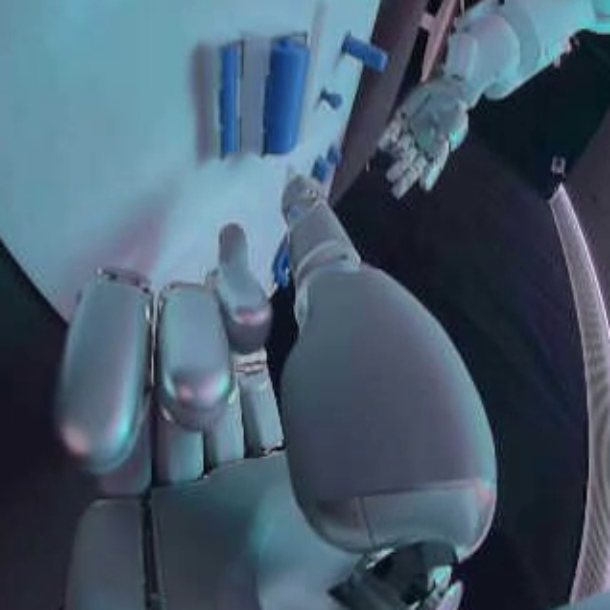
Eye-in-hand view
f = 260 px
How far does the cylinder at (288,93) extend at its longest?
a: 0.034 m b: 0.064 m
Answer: b: 0.064 m
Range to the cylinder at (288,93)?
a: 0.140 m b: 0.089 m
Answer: a: 0.140 m
